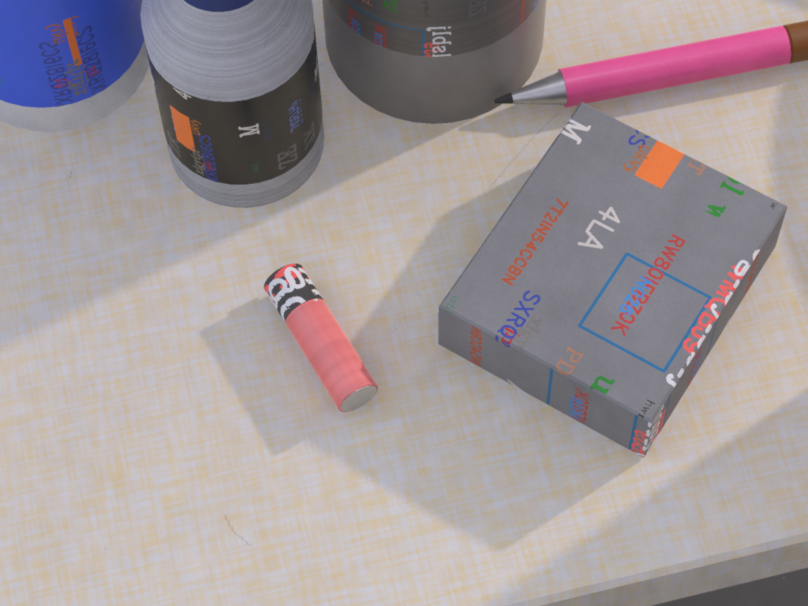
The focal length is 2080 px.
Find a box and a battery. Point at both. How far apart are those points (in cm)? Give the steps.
Box: at (610, 277), depth ≈ 64.3 cm
Battery: at (320, 338), depth ≈ 65.0 cm
Offset in the image plane ≈ 9.2 cm
Depth offset = 65.0 − 64.3 = 0.7 cm
Total distance = √(offset in the image plane² + depth offset²) = √(9.2² + 0.7²) = 9.2 cm
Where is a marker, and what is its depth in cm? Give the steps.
Pixel: (667, 67)
Opposite edges: (649, 52), (656, 89)
Apparent size = √((656 − 649)² + (89 − 52)²) = 38 px
True size ≈ 1.3 cm
Depth = focal length × true size ÷ apparent size = 2080 × 1.3 ÷ 38 = 71.2 cm
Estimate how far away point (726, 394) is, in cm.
65.5
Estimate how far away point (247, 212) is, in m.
0.688
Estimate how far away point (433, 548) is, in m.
0.632
